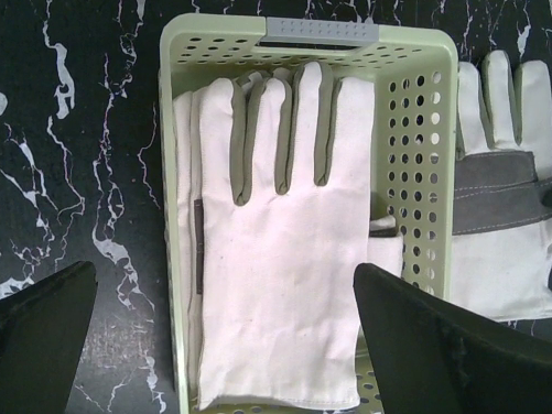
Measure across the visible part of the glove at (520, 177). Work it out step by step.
Real size ~ 24.3 cm
Opposite edges: (514, 318), (525, 64)
Size in the image = sqrt((525 - 514)**2 + (318 - 64)**2) = 254 px
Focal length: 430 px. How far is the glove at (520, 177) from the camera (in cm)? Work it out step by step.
Distance = focal length * real size / size in the image = 430 * 24.3 / 254 = 41.1 cm
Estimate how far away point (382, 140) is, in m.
0.37
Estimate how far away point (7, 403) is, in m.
0.09
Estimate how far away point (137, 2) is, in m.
0.32
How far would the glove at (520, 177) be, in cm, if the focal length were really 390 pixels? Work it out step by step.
Distance = focal length * real size / size in the image = 390 * 24.3 / 254 = 37.3 cm
